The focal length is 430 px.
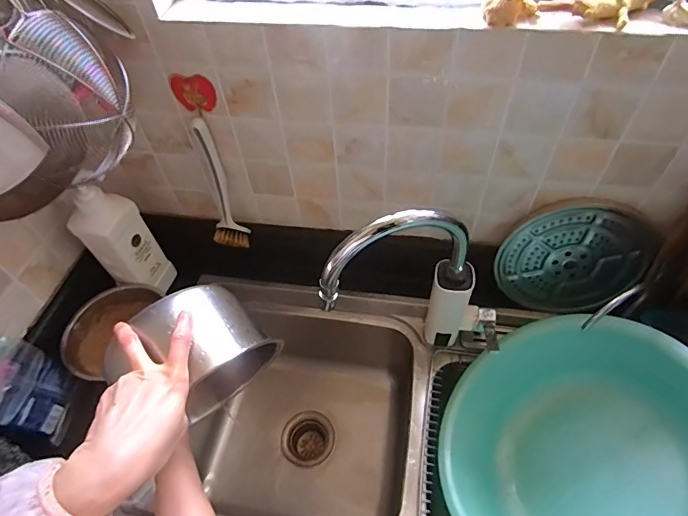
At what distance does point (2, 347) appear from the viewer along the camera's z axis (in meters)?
0.629

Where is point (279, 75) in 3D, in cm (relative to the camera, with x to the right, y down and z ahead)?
(-8.2, -23.3, 55.5)

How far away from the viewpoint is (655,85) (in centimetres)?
48.7

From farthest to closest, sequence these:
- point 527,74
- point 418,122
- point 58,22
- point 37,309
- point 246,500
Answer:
point 246,500 → point 37,309 → point 418,122 → point 527,74 → point 58,22

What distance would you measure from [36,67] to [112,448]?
35.6 centimetres

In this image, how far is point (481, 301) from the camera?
2.592ft

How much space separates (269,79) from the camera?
0.562 metres

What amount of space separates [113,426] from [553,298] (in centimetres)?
67.8

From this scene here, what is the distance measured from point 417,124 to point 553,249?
0.301 meters

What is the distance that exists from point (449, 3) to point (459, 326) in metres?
0.467

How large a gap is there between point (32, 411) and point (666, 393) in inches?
35.90

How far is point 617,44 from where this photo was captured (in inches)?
18.14

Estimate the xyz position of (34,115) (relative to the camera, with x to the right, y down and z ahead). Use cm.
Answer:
(-30.3, -13.9, 43.0)

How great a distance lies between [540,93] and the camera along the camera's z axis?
516 mm

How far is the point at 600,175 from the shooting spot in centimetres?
58.8

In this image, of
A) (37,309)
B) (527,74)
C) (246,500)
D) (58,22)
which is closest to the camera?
(58,22)

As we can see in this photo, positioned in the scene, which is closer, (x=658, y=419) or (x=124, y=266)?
(x=658, y=419)

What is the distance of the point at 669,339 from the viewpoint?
1.914 ft

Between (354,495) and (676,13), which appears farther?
(354,495)

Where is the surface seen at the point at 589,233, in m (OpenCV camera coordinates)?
(0.371, -0.037, 0.642)

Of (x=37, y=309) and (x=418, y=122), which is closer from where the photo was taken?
(x=418, y=122)

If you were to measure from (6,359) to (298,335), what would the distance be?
0.536 meters

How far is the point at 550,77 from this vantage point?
0.497 meters
